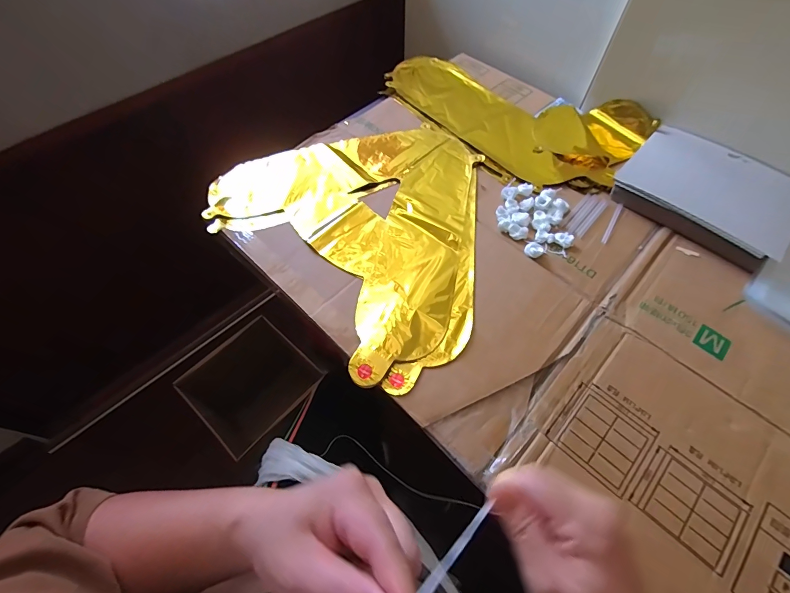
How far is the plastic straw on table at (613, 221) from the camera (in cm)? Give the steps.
Edge pixels: (621, 204), (602, 244)
Real size ~ 5.9 cm
Size in pixels = sqrt((621 - 602)**2 + (244 - 204)**2) = 44 px
Focal length ~ 380 px
Depth = focal length * real size / size in pixels = 380 * 5.9 / 44 = 51.0 cm
